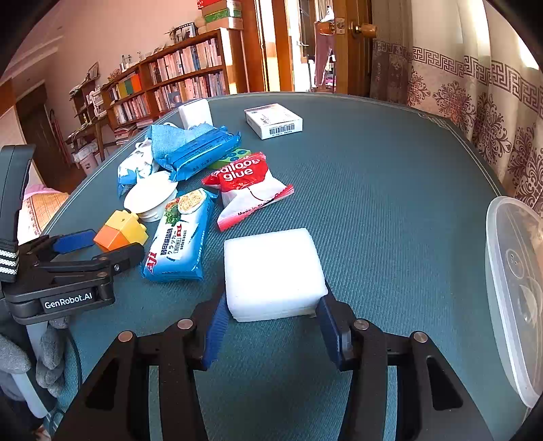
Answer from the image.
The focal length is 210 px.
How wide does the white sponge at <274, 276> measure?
~5.0 centimetres
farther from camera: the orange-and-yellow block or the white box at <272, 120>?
the white box
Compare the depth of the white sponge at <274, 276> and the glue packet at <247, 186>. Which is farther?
the glue packet
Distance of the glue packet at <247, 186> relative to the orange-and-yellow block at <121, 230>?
~11.4 centimetres
